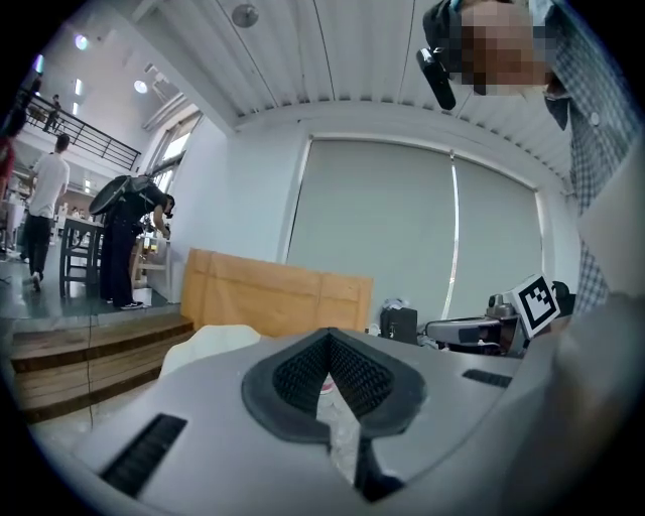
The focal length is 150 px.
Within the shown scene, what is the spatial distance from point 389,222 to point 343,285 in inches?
30.46

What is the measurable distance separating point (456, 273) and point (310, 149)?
83.27 inches

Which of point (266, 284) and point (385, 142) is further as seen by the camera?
point (385, 142)

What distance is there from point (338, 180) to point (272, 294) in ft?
4.278

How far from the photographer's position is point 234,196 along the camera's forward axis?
1500 millimetres

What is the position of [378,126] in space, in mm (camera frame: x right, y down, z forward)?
(598, -1442, 1345)

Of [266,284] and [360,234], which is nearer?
[266,284]

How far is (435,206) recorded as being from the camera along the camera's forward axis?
1.329m

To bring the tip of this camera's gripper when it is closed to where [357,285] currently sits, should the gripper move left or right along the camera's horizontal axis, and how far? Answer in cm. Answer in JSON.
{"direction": "right", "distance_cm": 24.8}

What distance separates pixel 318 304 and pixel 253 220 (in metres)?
1.031

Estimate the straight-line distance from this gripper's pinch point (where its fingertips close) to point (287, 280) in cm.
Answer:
119.9

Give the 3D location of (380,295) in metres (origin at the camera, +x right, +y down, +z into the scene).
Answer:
(0.525, 0.381, 1.362)

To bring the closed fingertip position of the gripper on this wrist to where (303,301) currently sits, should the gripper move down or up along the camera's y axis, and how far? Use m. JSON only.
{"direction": "down", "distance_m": 0.329}

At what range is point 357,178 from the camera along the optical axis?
1481mm

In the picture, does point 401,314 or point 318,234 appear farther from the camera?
point 318,234

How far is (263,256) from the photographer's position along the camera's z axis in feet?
4.467

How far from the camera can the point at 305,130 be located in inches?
58.71

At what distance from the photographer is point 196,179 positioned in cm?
168.1

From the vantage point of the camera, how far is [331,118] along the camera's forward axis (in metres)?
1.381

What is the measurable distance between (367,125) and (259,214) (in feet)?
5.051

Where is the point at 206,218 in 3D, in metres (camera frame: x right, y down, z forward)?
(-1.439, -0.453, 1.549)

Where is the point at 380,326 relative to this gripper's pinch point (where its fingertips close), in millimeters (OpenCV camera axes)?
(498, 590, 1157)

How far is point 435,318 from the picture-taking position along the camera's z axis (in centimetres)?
125.4

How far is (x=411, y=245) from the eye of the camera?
4.428 ft

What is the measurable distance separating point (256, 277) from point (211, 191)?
1.328 meters
